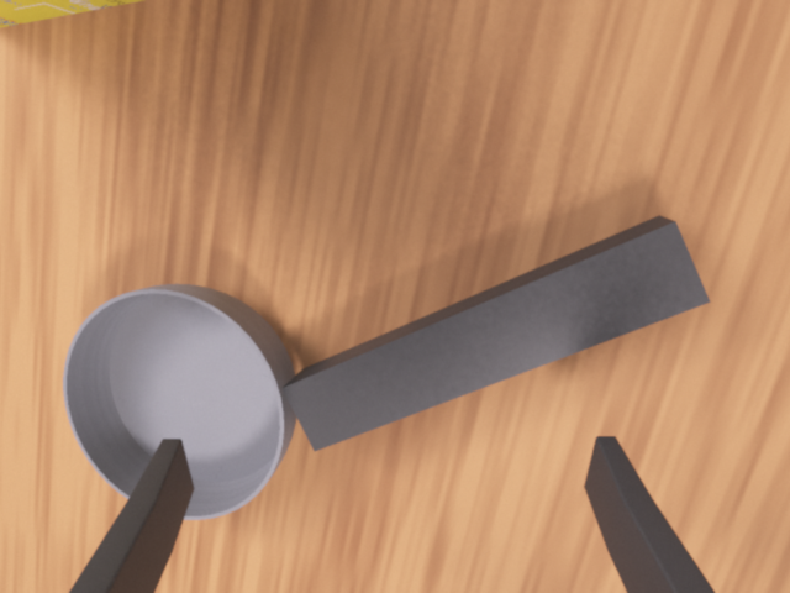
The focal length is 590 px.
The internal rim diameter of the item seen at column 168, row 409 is 78 mm.
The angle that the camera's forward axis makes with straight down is 17°.
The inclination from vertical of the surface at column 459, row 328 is 90°.
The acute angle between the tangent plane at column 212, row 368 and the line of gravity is 90°.
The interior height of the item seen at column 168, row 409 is 19 mm.
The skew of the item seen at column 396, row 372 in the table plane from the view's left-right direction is 26°.
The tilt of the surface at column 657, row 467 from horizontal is 0°.
